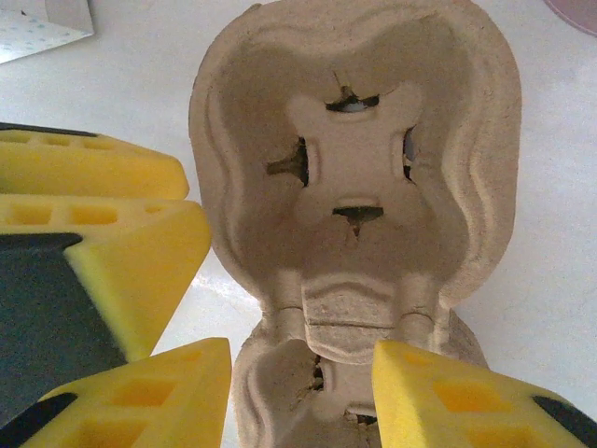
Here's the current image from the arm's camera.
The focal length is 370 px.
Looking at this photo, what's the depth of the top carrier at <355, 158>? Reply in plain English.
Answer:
Its depth is about 15.6 cm.
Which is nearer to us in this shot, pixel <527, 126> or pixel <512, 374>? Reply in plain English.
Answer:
The closer one is pixel <527, 126>.
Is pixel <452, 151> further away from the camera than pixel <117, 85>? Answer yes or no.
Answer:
no
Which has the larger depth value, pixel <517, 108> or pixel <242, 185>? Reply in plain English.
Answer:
The more distant is pixel <242, 185>.
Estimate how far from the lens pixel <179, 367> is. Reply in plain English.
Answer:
7.3 cm or so.
